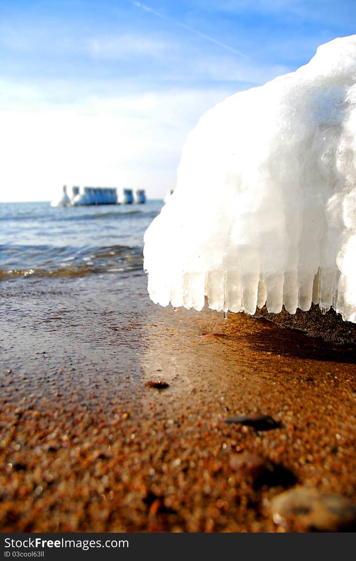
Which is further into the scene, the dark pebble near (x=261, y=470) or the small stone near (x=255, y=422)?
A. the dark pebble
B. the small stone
B. the small stone
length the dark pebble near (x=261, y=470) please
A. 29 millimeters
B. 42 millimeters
A. 29 millimeters
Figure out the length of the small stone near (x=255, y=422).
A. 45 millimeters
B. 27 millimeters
B. 27 millimeters
